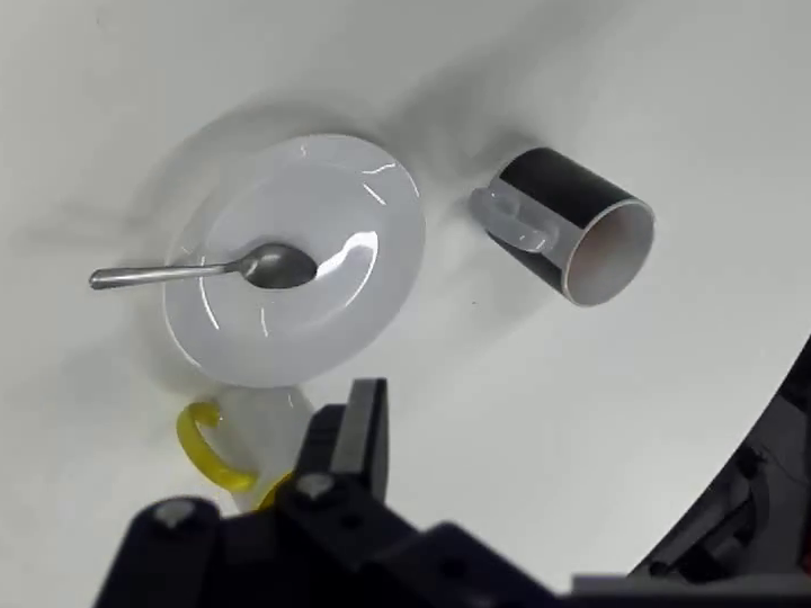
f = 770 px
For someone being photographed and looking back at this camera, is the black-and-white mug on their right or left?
left

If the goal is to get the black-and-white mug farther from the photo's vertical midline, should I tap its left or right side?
left

